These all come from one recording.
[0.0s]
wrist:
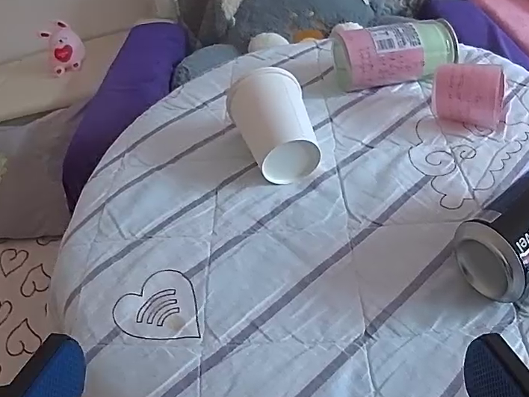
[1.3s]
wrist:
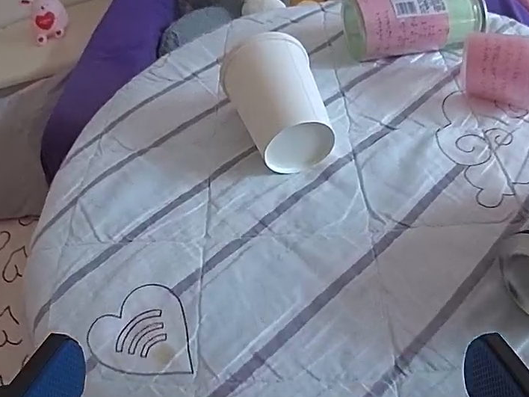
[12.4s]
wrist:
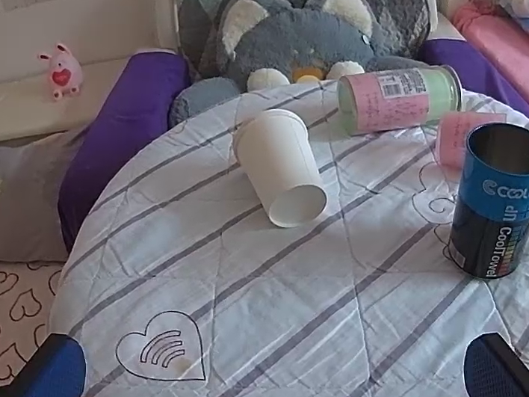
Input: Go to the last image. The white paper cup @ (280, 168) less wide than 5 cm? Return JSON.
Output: {"estimate": false}
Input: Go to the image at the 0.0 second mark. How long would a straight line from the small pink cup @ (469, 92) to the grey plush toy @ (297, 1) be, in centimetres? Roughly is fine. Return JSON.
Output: {"estimate_cm": 70}
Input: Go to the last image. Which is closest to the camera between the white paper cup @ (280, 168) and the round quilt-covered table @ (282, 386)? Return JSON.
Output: {"estimate": "round quilt-covered table"}
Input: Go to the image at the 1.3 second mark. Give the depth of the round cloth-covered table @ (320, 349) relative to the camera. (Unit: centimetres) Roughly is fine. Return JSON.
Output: {"estimate_cm": 24}
